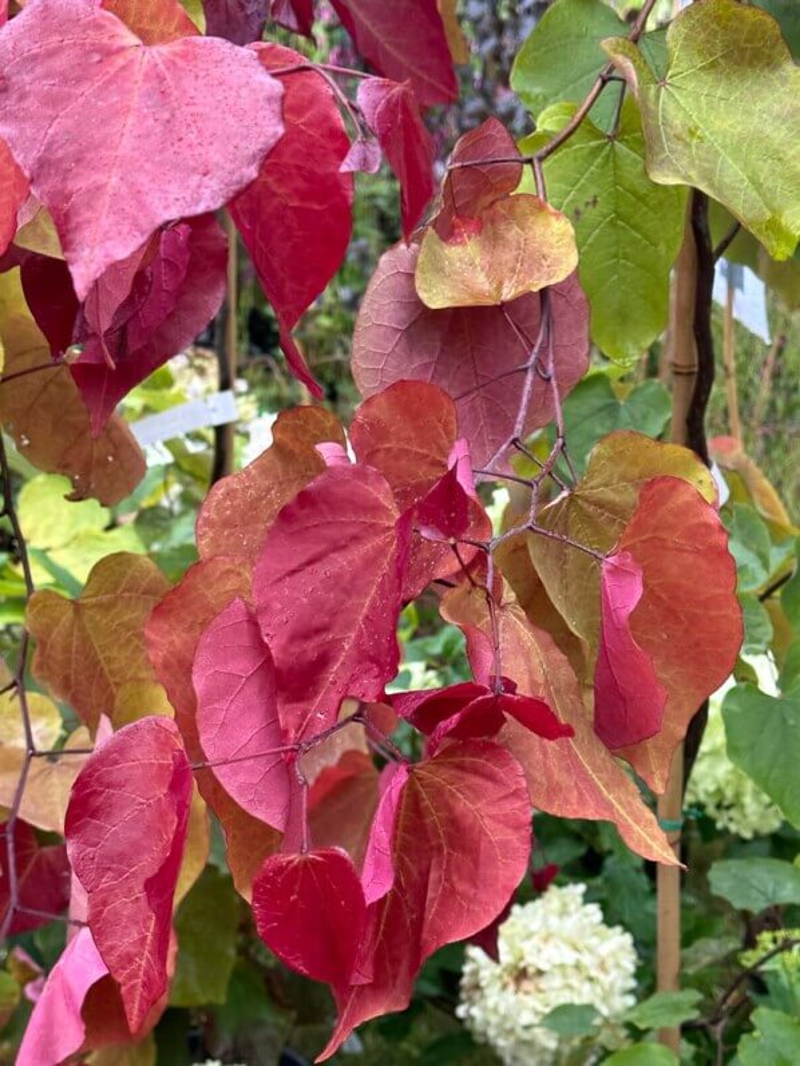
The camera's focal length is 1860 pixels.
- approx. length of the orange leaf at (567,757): 10.2 centimeters
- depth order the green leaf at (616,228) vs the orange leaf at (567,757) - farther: the green leaf
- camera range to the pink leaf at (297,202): 58.6 centimeters
